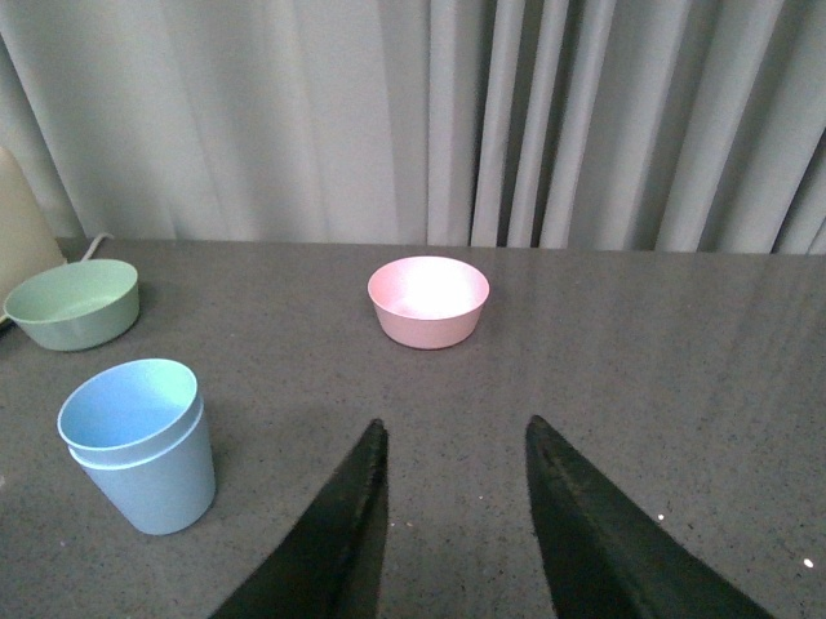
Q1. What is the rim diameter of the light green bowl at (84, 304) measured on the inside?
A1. ~4.6 inches

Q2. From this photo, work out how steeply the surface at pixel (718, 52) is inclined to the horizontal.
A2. ~89 degrees

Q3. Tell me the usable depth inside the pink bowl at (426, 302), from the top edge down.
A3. ~1.7 inches

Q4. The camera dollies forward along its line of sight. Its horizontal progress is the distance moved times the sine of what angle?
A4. ~57 degrees

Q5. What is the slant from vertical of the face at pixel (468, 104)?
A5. ~2 degrees

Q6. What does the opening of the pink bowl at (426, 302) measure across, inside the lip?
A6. ~4.5 inches

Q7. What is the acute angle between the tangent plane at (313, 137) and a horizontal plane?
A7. ~85 degrees

